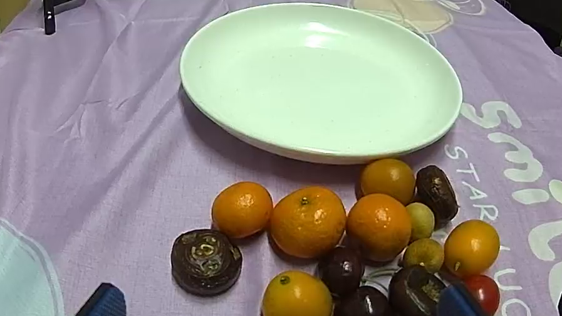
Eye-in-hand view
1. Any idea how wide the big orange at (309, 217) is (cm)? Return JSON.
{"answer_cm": 4.4}
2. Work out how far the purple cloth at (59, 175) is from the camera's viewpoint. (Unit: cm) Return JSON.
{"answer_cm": 26.5}
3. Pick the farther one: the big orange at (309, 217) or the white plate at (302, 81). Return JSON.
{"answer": "white plate"}
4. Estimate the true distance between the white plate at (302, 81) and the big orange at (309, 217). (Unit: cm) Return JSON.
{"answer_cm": 17.9}
